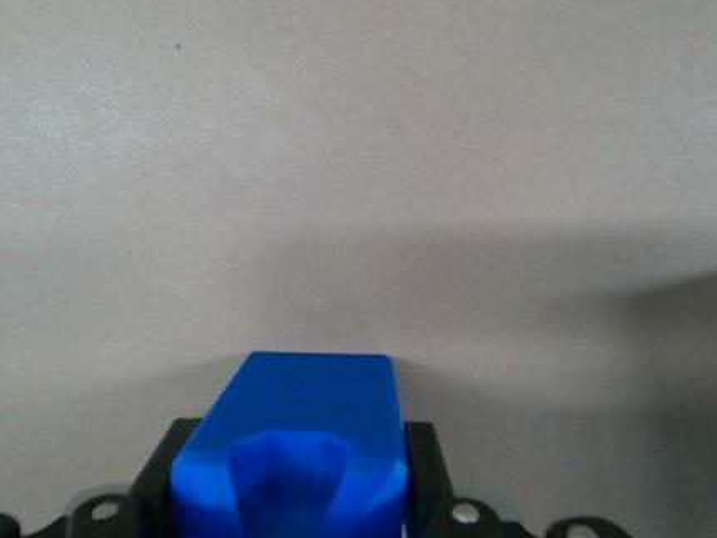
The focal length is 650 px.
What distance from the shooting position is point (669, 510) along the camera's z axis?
0.207m

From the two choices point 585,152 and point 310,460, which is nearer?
point 310,460

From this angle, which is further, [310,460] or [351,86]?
[351,86]

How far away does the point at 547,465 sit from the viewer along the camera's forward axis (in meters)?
0.207

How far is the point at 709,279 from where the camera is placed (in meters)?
0.199

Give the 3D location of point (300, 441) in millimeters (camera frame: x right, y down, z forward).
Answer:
(-12, 36, 138)

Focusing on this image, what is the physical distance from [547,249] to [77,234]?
0.148m

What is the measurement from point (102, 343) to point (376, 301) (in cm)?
8.9

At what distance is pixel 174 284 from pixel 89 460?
0.211 ft

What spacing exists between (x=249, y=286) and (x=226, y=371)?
1.12 inches

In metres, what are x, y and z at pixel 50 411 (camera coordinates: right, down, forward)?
(-0.100, 0.046, 0.211)

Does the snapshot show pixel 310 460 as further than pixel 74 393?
No

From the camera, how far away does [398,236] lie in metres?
0.201

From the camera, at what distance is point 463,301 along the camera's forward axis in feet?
0.664

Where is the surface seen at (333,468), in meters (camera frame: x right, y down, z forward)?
(-0.005, 0.041, 0.136)

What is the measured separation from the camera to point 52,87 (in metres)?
0.199

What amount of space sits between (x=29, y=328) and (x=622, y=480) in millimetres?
195

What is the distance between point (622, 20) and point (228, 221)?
136 mm

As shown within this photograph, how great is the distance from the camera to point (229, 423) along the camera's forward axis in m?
0.140

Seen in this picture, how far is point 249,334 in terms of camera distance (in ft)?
0.675

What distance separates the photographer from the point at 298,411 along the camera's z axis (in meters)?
0.149
